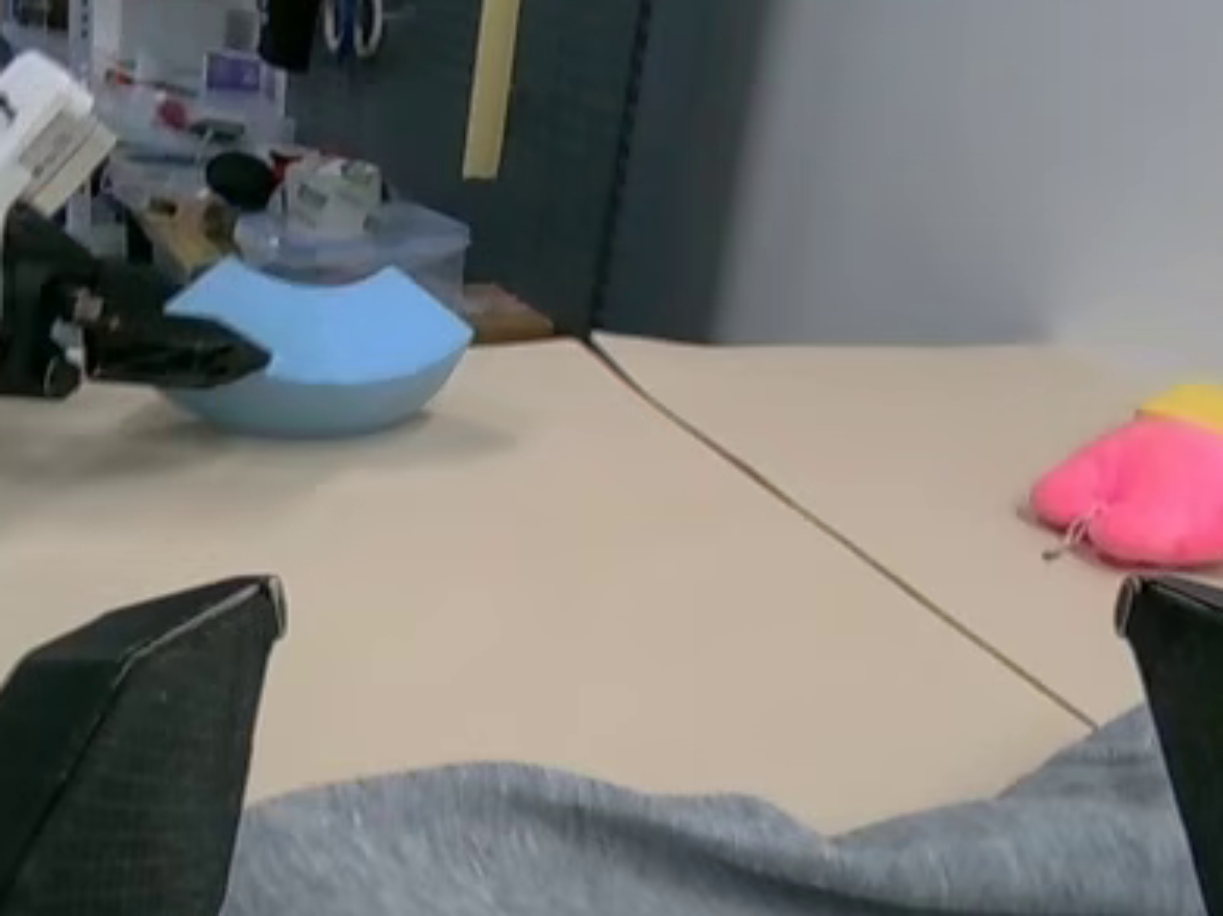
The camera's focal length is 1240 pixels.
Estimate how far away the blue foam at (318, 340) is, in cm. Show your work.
Physical span ≈ 6.5 cm
Edge pixels: (313, 436), (322, 286)
Apparent span = √((322 − 313)² + (436 − 286)²) = 150 px
Distance = focal length × physical span ÷ apparent span = 1240 × 6.5 ÷ 150 = 53.7 cm
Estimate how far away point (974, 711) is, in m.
0.413
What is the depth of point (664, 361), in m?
0.749
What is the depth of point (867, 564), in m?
0.515
